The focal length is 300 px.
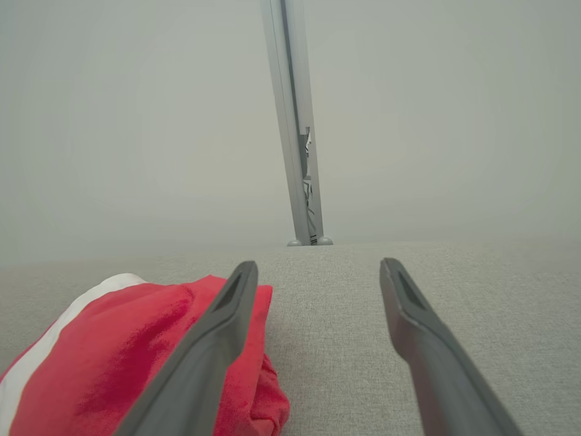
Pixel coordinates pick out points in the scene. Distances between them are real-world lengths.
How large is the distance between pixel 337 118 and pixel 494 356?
530 millimetres

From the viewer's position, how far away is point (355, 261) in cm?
38.2

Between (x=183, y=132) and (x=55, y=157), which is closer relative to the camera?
(x=183, y=132)

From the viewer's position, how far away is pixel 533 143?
583mm

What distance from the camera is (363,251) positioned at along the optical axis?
40.5 centimetres

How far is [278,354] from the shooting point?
245 mm

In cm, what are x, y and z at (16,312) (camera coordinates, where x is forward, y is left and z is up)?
(36.9, 32.5, -11.2)

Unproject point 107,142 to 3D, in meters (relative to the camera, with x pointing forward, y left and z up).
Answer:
(0.738, 0.415, 0.170)

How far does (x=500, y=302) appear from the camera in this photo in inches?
10.65

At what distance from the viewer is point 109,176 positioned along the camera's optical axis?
77.0 cm

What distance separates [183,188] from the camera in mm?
751

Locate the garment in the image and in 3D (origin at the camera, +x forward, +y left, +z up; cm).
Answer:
(104, 354), at (15.8, 9.6, -7.0)

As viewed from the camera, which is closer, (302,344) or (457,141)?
(302,344)

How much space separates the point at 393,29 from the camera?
0.561 m

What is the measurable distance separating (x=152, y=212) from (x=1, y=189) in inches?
16.31

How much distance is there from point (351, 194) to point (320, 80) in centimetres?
24.3

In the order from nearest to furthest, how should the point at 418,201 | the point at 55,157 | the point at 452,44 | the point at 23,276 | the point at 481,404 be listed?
the point at 481,404
the point at 23,276
the point at 452,44
the point at 418,201
the point at 55,157

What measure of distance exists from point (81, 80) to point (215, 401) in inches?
32.40
